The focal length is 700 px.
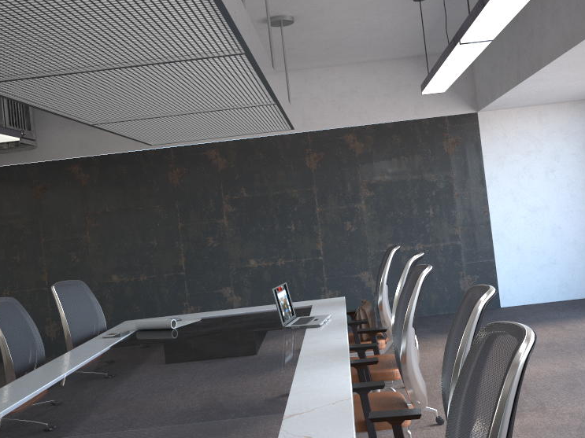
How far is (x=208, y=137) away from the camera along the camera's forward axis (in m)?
6.58

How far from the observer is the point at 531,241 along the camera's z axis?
29.1 ft

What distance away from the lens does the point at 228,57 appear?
3.41 m

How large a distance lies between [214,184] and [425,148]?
109 inches

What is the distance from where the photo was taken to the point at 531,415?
4.63 metres

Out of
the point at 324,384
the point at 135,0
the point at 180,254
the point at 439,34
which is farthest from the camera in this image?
the point at 180,254

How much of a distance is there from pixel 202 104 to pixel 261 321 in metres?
1.64

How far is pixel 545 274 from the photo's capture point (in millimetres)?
8872

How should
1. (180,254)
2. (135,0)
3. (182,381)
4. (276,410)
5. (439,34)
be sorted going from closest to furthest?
(135,0) → (276,410) → (182,381) → (439,34) → (180,254)

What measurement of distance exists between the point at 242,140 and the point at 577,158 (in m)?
4.35

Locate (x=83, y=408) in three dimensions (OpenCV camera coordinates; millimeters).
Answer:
(-942, 853, 3248)

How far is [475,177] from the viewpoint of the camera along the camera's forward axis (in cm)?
890

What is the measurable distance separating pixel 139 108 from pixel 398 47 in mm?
4513

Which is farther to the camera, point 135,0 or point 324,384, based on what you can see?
point 324,384

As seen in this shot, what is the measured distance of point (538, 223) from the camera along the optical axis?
8.87 meters

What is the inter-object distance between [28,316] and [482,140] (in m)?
6.02

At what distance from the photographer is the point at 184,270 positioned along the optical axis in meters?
9.18

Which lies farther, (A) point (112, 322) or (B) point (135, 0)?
(A) point (112, 322)

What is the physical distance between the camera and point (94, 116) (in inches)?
188

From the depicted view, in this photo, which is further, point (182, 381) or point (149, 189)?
point (149, 189)

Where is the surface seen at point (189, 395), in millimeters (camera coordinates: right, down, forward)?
(-465, 800, 3233)

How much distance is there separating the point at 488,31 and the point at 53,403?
3.08m

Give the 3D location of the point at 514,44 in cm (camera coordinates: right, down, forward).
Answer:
(222, -174, 680)
